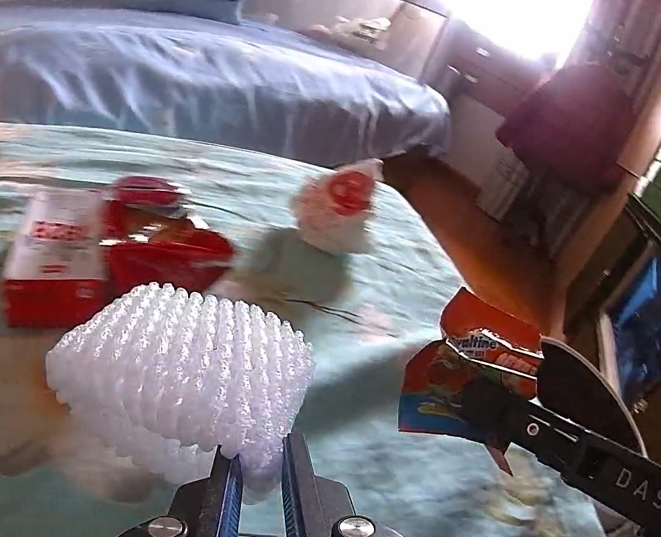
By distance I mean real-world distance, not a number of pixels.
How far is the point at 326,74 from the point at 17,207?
788 mm

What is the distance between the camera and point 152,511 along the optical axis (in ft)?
0.41

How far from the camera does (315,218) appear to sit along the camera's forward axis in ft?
1.00

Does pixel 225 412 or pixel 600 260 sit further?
pixel 600 260

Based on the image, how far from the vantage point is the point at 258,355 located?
11.7 cm

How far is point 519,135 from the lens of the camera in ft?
6.88

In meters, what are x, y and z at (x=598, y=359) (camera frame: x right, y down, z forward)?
(0.699, 0.194, 0.933)

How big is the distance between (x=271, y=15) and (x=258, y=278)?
7.537ft

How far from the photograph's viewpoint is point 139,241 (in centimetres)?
19.1

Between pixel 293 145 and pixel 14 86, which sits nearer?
pixel 14 86

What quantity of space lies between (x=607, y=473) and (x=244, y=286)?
210mm

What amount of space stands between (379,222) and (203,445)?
319 mm

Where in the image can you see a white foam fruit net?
(184,379)

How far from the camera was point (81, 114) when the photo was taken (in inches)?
15.51

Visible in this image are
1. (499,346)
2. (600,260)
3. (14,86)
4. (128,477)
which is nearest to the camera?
(128,477)

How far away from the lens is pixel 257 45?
74.4cm

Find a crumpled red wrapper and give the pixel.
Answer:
(166, 243)

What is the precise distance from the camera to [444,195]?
2324 mm

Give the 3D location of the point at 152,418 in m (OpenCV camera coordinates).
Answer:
(-0.045, 0.038, 0.099)
